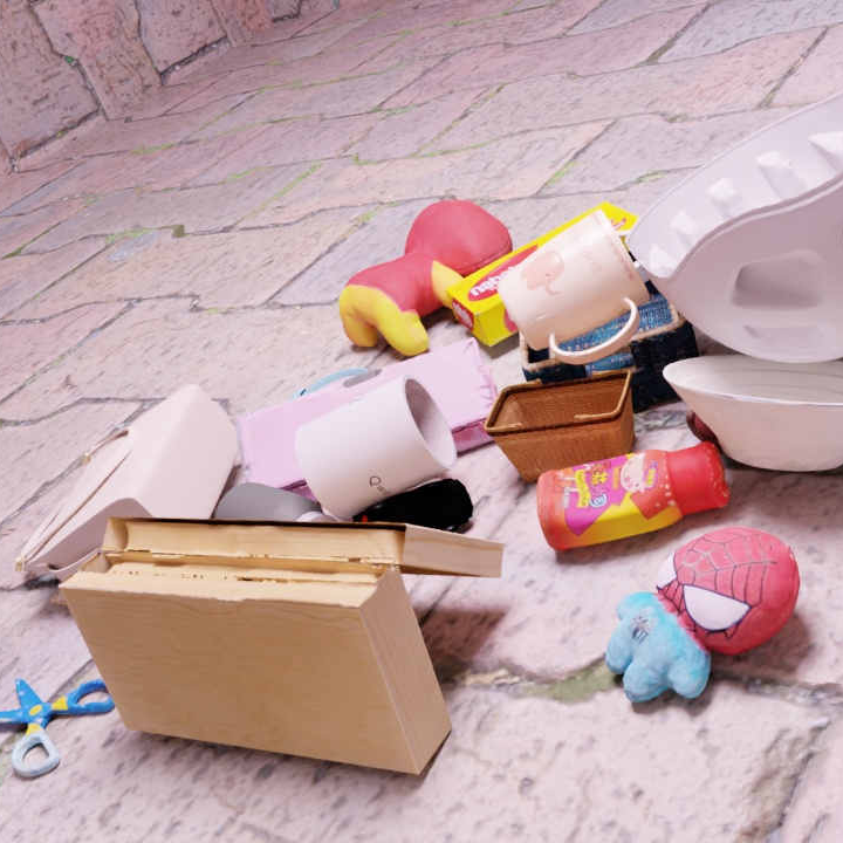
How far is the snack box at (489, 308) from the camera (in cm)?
108.7
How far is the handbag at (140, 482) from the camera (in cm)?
96.4
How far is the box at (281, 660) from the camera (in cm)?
70.9
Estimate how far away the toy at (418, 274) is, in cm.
116.7
